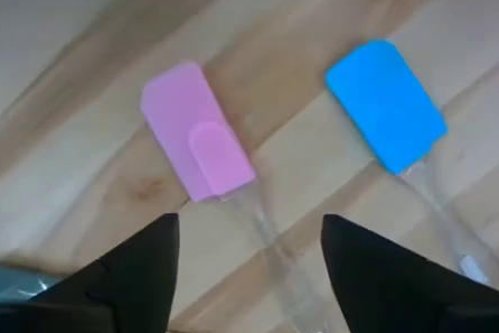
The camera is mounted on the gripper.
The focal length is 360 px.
In tool coordinates, the vertical delta from the gripper's pointing axis to the blue spatula at (384, 103) is 3 centimetres up.
The separation between the fingertips and the pink spatula at (196, 132) measures 6 centimetres.
Measured against the claw, the blue spatula at (384, 103) lies right.
Along where the gripper points, the separation between its tips and the blue spatula at (384, 103) is 6 centimetres.
